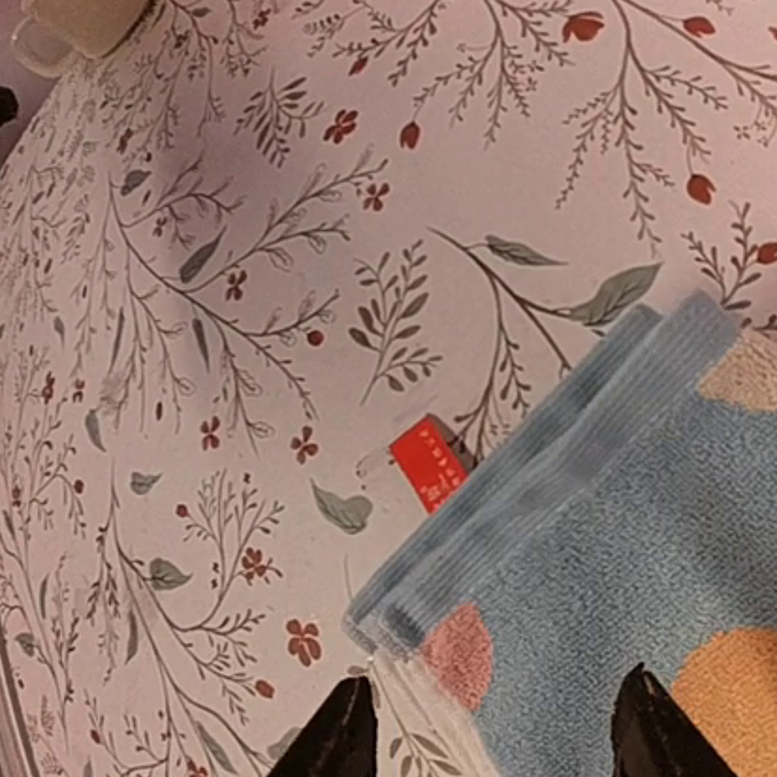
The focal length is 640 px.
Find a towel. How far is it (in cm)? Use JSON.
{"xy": [685, 516], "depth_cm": 13.9}
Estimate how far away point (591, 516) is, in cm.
15.0
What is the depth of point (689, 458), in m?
0.141
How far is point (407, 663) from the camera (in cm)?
18.0
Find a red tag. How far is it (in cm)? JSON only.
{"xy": [422, 454], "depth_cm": 18.8}
